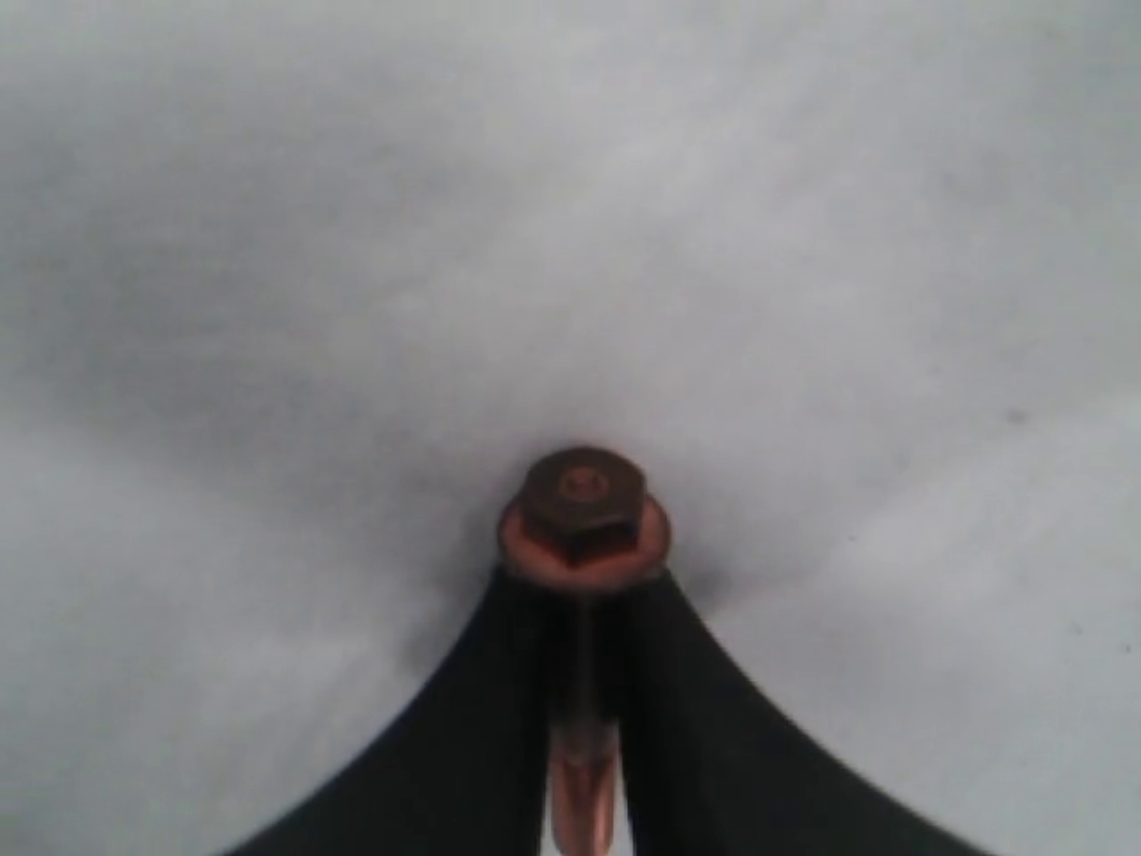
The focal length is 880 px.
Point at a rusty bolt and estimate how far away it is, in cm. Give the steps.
Position in the image: (583, 494)
Endpoints: (519, 507), (642, 507)
Span in pixels = 642 - 519 = 123 px
Real span ≈ 1.4 cm
Distance from the camera = focal length × real span / span in pixels = 880 × 1.4 / 123 = 10.0 cm
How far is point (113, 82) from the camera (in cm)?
7.9
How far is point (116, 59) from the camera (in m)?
0.08
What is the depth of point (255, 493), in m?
0.10
